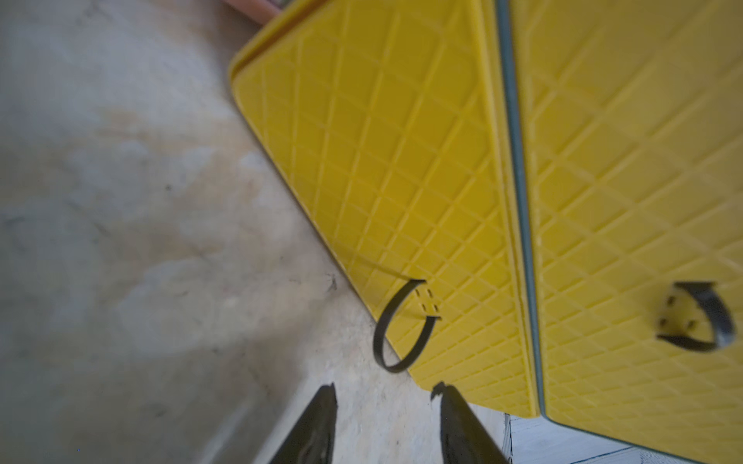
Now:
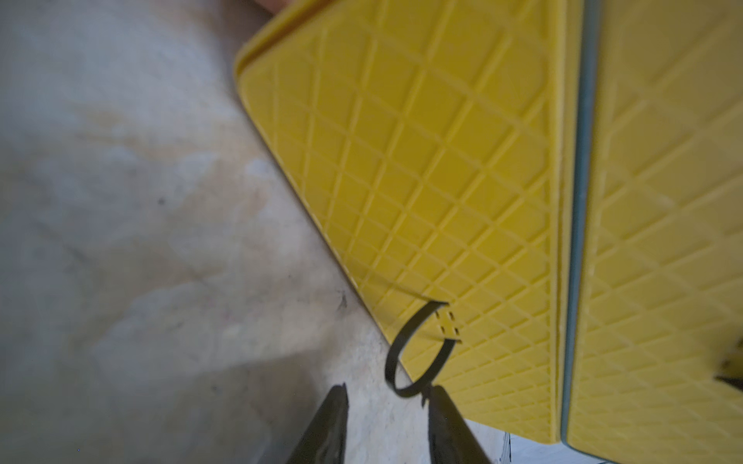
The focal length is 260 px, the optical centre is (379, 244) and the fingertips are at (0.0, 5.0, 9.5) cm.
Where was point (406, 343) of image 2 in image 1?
[390, 320]
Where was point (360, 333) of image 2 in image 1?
[350, 314]
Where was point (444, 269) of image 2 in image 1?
[417, 247]
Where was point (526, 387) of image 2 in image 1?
[502, 360]
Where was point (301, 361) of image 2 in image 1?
[293, 334]
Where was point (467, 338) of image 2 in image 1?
[446, 315]
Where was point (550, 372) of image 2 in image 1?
[521, 343]
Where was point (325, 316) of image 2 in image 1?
[315, 295]
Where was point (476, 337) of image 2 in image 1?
[453, 313]
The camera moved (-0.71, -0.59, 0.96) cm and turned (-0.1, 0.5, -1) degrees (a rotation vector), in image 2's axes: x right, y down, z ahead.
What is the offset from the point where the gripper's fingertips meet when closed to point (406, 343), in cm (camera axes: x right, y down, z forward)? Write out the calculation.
In image 1: (390, 320)
Lens distortion: small
With the camera's turn undone = (390, 320) rotated by (0.1, -0.5, 1) degrees = (386, 320)
Parallax in y = 320 - 343 = -23 px
Pixels from centre = 320 - 244 = 76 px
Depth = (focal length * move down - pixels from centre * move ahead) / parallax = (260 * (-0.59) - 76 * 0.96) / (-23) = (-153.4 - 72.96) / (-23) = -226.36 / (-23) = 9.8 cm
Right of the camera ~ 1.0 cm
Down from the camera ~ 3.5 cm
From the fingertips = (right, down, depth) - fingertips = (1.0, 3.5, 9.8) - (0.0, 5.0, 9.5) = (1.0, -1.5, 0.3) cm
Between the fingers? maybe
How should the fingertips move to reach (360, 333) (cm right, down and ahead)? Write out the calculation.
In image 1: (350, 314)
Lens distortion: small
With the camera's turn undone = (350, 314) rotated by (0.1, -0.5, 1) degrees = (347, 313)
Parallax in y = 313 - 333 = -20 px
Pixels from centre = 313 - 244 = 69 px
Depth = (focal length * move down - pixels from centre * move ahead) / parallax = (260 * (-0.59) - 69 * 0.96) / (-20) = (-153.4 - 66.24) / (-20) = -219.64 / (-20) = 11.0 cm
Right of the camera ~ -0.8 cm
Down from the camera ~ 3.5 cm
From the fingertips = (right, down, depth) - fingertips = (-0.8, 3.5, 11.0) - (0.0, 5.0, 9.5) = (-0.8, -1.5, 1.5) cm
Between the fingers? no
